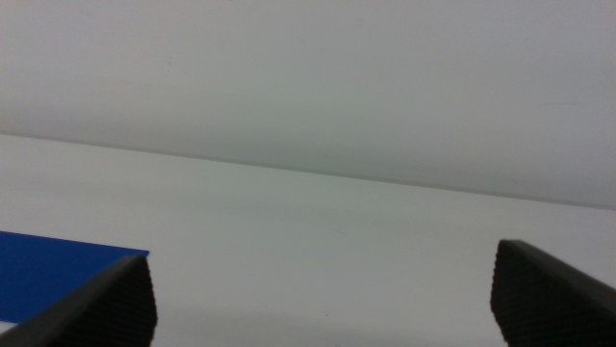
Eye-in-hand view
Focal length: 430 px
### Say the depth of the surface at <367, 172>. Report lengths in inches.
27.3 in

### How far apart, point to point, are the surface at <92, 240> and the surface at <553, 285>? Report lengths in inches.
17.0 in

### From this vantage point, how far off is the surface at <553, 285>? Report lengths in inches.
3.8 in

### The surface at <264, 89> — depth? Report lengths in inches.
25.1 in

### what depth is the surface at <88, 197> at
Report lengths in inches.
19.7 in

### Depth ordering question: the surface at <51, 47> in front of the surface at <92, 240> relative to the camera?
no

